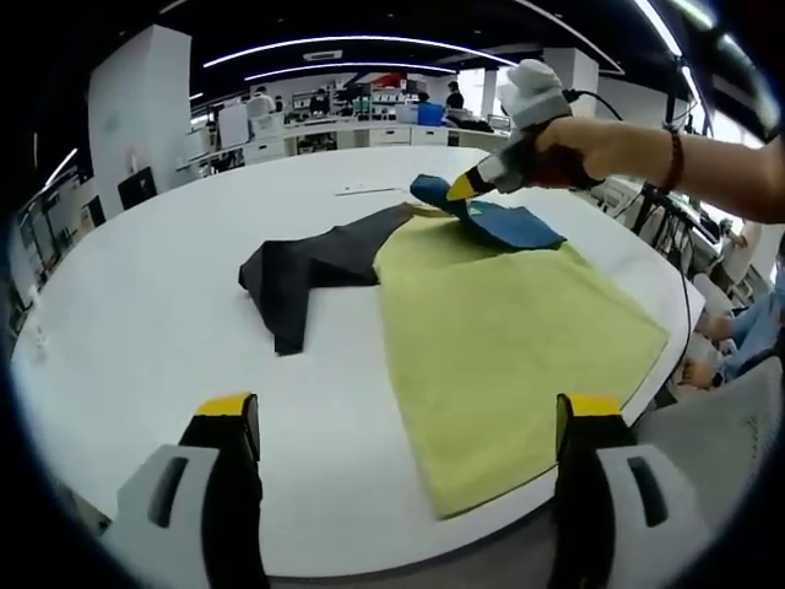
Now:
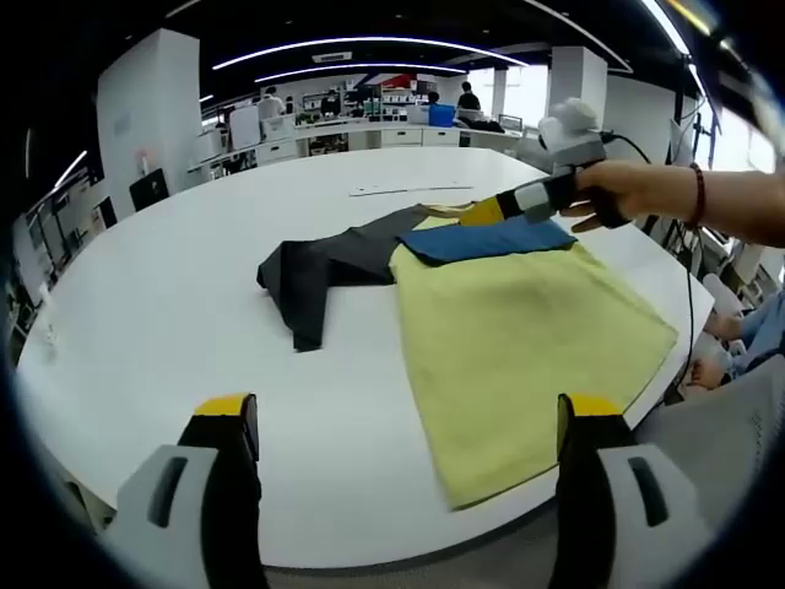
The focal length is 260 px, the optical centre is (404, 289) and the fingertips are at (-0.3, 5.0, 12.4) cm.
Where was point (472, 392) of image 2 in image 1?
[457, 396]
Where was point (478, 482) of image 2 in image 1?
[466, 490]
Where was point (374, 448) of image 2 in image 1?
[358, 455]
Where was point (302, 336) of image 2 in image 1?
[283, 340]
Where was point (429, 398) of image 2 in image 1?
[413, 402]
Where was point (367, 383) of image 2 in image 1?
[350, 388]
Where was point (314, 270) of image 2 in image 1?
[296, 271]
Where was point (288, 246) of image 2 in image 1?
[270, 246]
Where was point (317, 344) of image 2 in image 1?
[298, 347]
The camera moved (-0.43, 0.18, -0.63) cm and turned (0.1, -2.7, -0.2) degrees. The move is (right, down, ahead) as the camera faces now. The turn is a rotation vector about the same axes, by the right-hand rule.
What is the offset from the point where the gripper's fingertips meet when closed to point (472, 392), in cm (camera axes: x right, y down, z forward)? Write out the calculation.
Same point in image 1: (457, 396)
Lens distortion: small
With the camera's turn undone = (457, 396) rotated by (-0.1, 2.7, 0.2) degrees = (470, 398)
Parallax in y = 398 - 392 = 6 px, too small to triangulate
Depth ~ 18.9 cm
Right of the camera ~ 5.4 cm
Down from the camera ~ 8.1 cm
Offset = (right, down, depth) - fingertips = (5.4, 8.1, 18.9) - (-0.3, 5.0, 12.4) = (5.7, 3.1, 6.5) cm
Is that point where the fingertips would close? no
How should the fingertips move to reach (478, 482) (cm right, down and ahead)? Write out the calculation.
Same point in image 1: (466, 490)
Lens distortion: too large to triangulate
Depth ~ 13.2 cm
Right of the camera ~ 5.0 cm
Down from the camera ~ 12.8 cm
Offset = (right, down, depth) - fingertips = (5.0, 12.8, 13.2) - (-0.3, 5.0, 12.4) = (5.3, 7.8, 0.8) cm
Is that point where the fingertips would close? no
